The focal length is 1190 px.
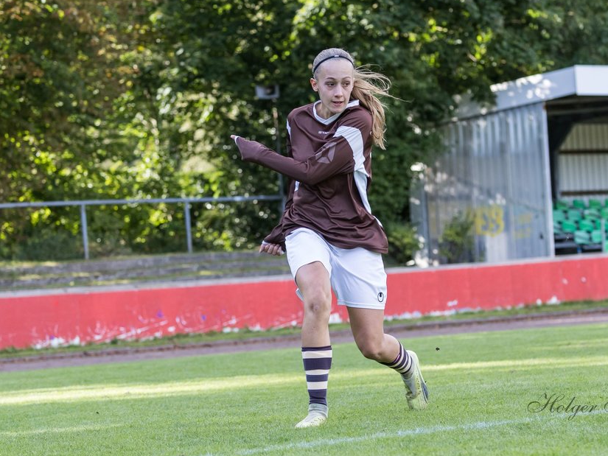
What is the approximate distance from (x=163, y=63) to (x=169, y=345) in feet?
47.7

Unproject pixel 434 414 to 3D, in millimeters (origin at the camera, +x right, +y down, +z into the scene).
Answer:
(731, 1046, 6616)

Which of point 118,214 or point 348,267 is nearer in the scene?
point 348,267

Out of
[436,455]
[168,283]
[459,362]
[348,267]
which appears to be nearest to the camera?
[436,455]

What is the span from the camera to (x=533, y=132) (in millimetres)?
28818

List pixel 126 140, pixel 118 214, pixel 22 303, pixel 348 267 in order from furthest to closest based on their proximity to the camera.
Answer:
pixel 126 140
pixel 118 214
pixel 22 303
pixel 348 267

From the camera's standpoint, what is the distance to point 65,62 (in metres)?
28.6

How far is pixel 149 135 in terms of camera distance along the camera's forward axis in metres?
33.2

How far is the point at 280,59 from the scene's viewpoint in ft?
100

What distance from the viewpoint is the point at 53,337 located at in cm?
1835

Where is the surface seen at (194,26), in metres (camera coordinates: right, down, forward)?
(-2.77, -5.13, 30.40)

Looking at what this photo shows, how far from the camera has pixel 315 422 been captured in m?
6.38

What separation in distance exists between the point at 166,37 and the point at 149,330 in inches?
566

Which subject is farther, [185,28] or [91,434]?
[185,28]

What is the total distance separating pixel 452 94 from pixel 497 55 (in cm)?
236

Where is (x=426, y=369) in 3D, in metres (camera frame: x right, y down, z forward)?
(1.07, 1.24, 10.36)

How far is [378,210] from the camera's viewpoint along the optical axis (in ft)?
103

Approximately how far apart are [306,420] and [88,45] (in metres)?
23.7

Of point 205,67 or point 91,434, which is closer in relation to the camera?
point 91,434

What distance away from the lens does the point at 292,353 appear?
14715mm

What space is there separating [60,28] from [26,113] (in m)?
2.62

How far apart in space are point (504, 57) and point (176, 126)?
9.17 m

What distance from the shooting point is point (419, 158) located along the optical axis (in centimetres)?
3132
